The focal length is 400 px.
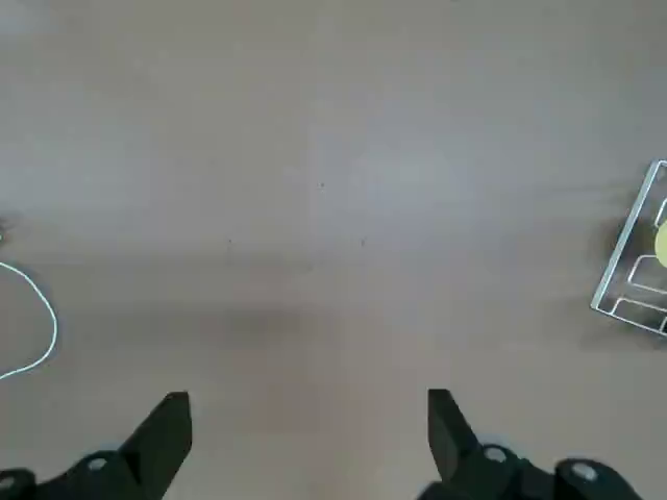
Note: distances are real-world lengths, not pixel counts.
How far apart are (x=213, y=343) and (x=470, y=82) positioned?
20.49 inches

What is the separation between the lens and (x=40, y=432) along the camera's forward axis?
0.603 metres

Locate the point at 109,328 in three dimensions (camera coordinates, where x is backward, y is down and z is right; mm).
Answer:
(-590, 113, -331)

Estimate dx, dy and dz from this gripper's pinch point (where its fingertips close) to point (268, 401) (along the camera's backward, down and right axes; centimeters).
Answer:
(-44.2, 16.8, -9.0)

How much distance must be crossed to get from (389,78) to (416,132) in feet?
0.273

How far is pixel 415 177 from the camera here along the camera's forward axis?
1.862 feet

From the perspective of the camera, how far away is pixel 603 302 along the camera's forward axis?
1.900 feet

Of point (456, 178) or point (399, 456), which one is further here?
point (399, 456)

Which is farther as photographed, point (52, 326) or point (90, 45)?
point (52, 326)

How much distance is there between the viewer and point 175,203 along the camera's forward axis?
0.573m

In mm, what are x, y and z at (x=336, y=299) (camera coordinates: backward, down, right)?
(-584, 69, 2)

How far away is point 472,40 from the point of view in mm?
550

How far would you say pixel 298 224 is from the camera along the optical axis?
1.886ft

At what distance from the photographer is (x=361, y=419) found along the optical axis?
1.966 feet

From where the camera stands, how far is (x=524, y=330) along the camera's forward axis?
58.6 centimetres

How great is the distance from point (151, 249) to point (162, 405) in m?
0.487

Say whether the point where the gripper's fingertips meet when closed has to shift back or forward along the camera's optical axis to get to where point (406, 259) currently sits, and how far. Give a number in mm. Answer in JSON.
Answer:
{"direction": "forward", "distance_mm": 422}

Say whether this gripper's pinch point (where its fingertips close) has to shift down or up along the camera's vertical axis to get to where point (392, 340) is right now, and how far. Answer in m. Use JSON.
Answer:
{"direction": "down", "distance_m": 0.074}

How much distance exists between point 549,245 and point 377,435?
376mm

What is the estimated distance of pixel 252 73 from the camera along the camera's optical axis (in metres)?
0.556

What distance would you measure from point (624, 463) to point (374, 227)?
1.700 feet

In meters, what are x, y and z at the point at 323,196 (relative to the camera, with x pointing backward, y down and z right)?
(-0.571, -0.078, -0.016)

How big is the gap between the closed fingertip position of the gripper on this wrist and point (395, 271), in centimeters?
43.5

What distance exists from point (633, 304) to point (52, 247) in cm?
84.4
